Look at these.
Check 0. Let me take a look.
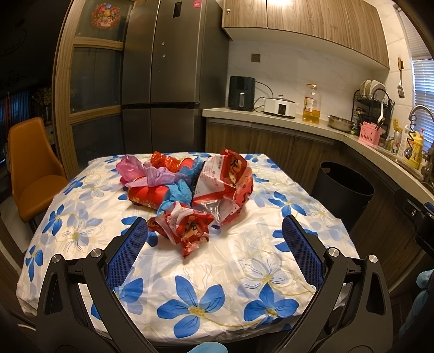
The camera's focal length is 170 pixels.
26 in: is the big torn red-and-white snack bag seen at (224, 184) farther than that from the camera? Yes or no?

No

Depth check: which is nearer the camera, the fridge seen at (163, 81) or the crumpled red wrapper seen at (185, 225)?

crumpled red wrapper

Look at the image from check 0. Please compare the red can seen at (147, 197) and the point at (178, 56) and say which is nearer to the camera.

red can seen at (147, 197)

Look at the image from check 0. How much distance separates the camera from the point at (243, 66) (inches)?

53.6

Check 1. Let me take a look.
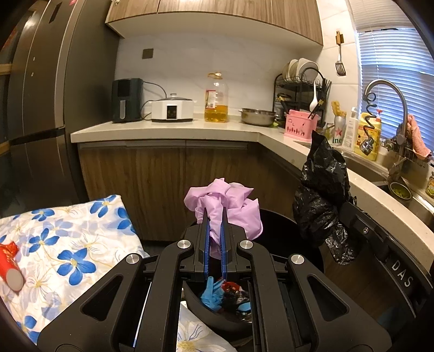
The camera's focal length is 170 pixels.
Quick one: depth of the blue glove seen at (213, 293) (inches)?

12.0

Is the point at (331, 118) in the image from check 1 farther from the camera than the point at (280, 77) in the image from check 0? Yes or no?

No

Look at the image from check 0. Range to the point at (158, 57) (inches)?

35.4

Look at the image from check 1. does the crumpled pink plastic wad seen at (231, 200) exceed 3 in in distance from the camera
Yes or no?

Yes

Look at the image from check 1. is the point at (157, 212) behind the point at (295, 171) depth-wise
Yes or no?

Yes

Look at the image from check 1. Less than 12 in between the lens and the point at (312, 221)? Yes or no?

Yes

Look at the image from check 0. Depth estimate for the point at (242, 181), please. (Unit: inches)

12.8

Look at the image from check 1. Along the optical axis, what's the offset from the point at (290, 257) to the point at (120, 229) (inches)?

10.0

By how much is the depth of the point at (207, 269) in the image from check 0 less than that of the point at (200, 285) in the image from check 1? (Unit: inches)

3.1

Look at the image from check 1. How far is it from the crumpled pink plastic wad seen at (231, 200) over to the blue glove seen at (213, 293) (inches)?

12.2

